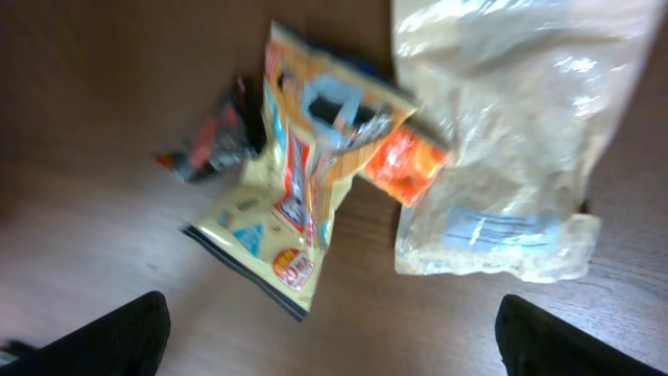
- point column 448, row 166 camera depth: 26.5 centimetres
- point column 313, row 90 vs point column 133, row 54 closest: Point column 313, row 90
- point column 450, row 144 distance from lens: 26.1 centimetres
